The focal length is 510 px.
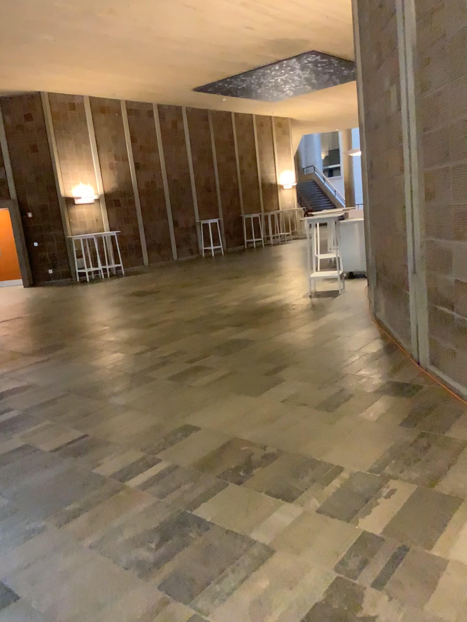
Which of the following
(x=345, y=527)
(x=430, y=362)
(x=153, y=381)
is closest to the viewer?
(x=345, y=527)

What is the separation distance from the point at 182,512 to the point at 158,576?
0.43 meters

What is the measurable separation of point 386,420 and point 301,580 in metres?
1.51

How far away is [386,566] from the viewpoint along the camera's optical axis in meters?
2.02

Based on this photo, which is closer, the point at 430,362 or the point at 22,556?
the point at 22,556

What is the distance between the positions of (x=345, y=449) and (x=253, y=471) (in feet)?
1.84

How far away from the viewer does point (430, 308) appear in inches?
156

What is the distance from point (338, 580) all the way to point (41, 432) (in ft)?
8.06

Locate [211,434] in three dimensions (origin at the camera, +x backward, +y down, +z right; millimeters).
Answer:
(-3371, 857, -136)

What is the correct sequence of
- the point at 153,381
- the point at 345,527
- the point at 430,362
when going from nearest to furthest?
the point at 345,527, the point at 430,362, the point at 153,381

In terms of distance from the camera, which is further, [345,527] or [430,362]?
[430,362]

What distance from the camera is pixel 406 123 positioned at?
3.73 metres

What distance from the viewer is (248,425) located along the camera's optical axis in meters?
3.46

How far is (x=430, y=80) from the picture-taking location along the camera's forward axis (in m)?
3.41

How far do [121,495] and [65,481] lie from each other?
1.40ft

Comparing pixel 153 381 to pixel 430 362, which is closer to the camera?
pixel 430 362

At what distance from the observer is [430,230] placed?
3.76 metres

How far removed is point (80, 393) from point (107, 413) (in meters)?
0.60

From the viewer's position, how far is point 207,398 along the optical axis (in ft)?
13.2

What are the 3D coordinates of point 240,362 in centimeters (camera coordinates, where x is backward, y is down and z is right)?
(-487, 55, 8)

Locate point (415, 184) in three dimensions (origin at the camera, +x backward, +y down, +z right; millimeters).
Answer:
(-3756, -873, 1338)

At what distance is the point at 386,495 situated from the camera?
8.15 ft

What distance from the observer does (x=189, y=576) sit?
209 centimetres
